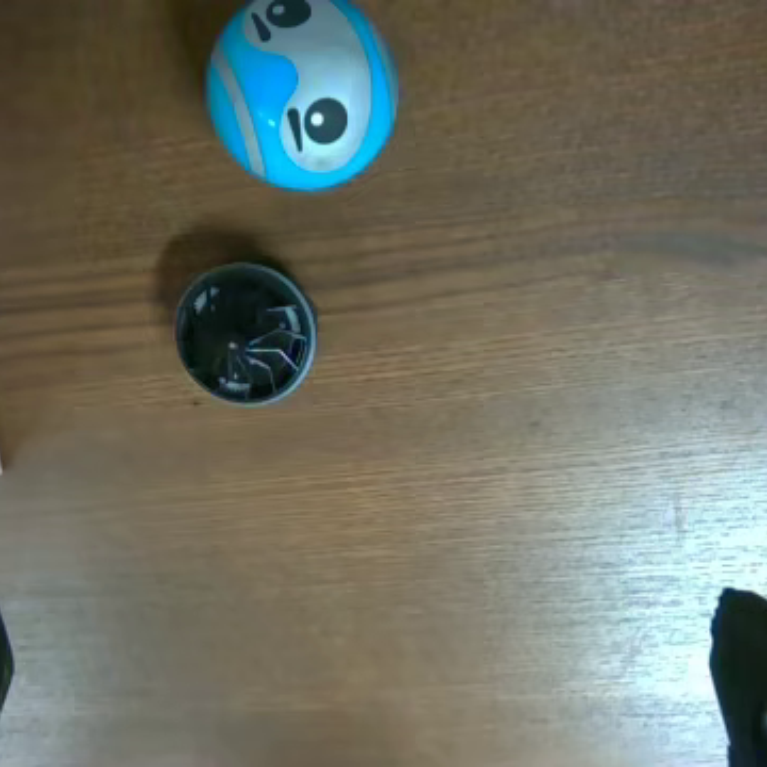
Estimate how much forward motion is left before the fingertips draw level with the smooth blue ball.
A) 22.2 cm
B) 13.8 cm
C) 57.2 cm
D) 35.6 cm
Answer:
B
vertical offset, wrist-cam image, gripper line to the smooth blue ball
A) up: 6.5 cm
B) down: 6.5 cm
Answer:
A
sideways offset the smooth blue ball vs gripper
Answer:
Left: 1.2 cm.
